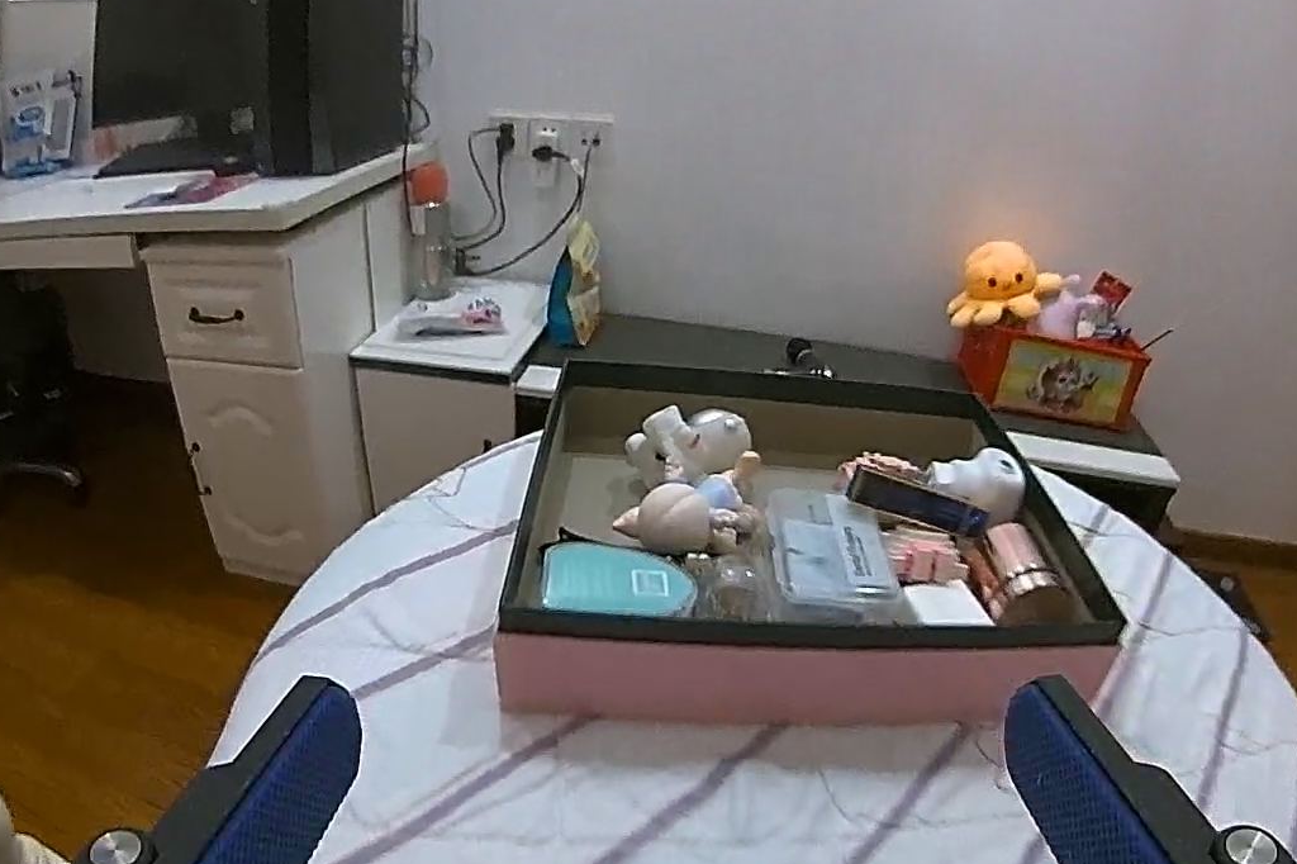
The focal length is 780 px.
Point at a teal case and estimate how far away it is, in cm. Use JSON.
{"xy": [620, 578], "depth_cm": 34.5}
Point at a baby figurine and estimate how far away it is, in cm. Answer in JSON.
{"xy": [689, 512], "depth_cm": 39.1}
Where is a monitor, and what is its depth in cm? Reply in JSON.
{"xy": [189, 56], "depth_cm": 120.3}
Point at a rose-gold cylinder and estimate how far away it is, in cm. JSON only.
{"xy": [1018, 563], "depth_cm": 36.3}
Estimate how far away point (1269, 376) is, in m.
1.43
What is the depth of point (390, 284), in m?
1.36
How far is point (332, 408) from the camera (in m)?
1.23
